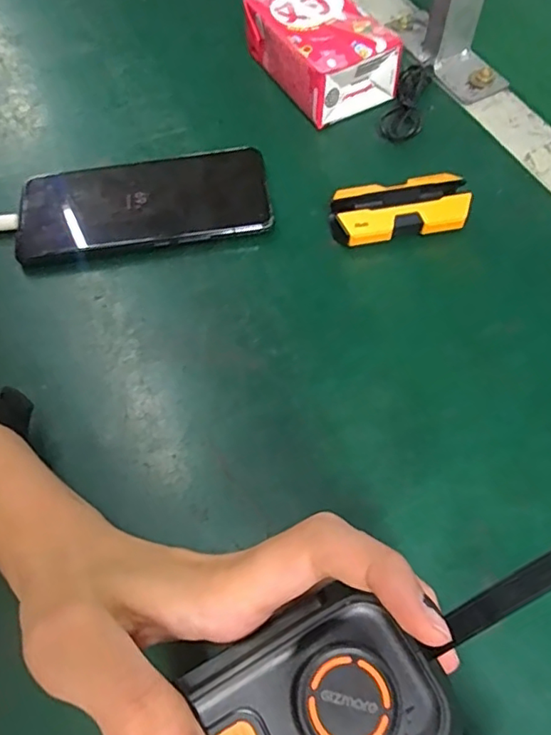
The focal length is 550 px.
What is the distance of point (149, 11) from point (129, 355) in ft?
1.092

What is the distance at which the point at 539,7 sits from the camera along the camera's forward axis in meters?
0.519

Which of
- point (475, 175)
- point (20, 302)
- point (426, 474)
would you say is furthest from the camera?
point (475, 175)

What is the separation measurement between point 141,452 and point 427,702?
176mm

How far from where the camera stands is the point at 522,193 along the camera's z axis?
35.2 centimetres

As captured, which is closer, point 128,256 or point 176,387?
point 176,387

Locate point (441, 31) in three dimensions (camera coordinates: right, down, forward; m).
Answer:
(0.116, -0.234, 0.387)

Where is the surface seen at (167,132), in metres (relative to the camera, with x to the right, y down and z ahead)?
(-0.076, -0.165, 0.390)

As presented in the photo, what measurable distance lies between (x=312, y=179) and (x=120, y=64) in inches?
7.39

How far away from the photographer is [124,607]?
0.161 meters

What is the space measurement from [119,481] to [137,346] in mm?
76

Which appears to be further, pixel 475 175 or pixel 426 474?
pixel 475 175

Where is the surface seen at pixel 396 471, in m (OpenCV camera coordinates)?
(0.058, 0.050, 0.267)

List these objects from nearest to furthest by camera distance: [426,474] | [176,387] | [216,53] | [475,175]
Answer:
1. [426,474]
2. [176,387]
3. [475,175]
4. [216,53]

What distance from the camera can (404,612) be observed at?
0.444 feet

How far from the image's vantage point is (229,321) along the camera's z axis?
1.023ft

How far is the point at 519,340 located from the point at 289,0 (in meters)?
0.289

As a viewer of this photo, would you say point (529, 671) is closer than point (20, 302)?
Yes

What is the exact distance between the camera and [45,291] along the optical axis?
1.085 feet

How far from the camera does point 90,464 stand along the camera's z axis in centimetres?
27.5

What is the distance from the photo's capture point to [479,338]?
0.301 meters

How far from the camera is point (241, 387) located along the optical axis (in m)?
0.293

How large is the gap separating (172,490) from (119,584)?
0.102 meters
